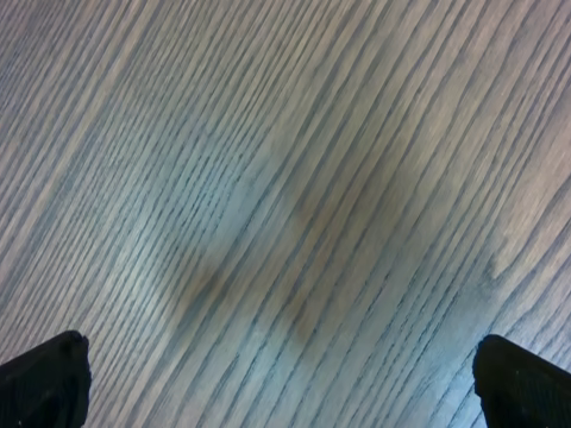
Question: Figure out whether point (86, 348) or point (93, 369) is nearer the camera.
Answer: Point (86, 348)

Question: At what distance from the camera does point (69, 195) appear?
Answer: 7.7 inches

Question: How far apart are point (86, 348) and point (93, 369) in real space, point to point?
Answer: 4.8 inches

Question: What's the depth to point (420, 340)?
Answer: 7.6 inches

